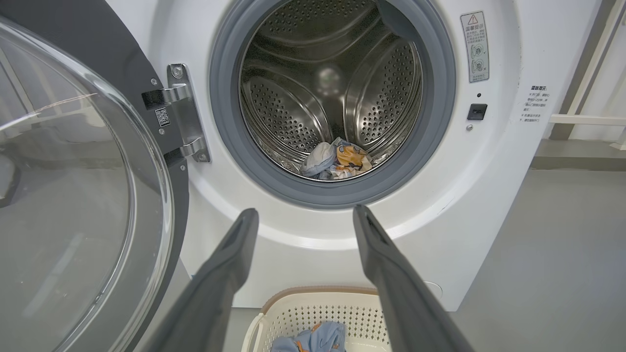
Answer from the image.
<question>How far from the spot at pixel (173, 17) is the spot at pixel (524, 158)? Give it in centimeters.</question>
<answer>49.5 cm</answer>
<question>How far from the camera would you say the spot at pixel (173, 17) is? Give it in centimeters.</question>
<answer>28.0 cm</answer>
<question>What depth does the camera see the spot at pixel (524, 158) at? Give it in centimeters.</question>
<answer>33.3 cm</answer>
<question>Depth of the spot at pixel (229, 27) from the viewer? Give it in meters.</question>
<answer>0.283 m</answer>
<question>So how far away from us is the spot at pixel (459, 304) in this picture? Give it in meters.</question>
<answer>0.505 m</answer>
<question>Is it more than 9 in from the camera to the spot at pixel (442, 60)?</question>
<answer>yes</answer>
